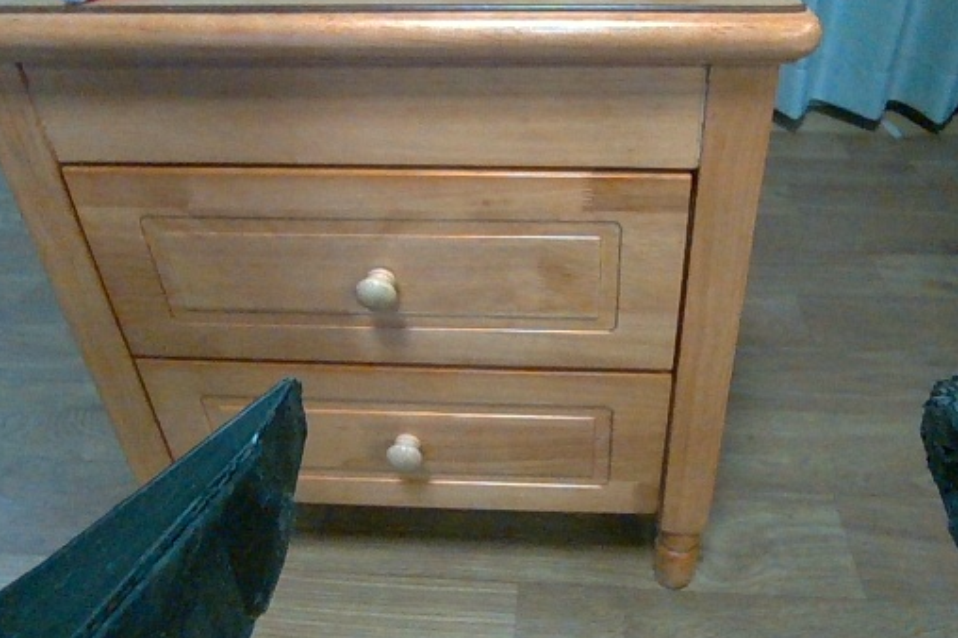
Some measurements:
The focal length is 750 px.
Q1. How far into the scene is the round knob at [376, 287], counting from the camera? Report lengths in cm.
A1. 45 centimetres

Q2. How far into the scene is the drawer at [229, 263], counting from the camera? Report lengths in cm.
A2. 47 centimetres

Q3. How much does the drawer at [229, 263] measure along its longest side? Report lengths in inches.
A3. 14 inches

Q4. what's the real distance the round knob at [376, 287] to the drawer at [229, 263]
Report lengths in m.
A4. 0.10 metres

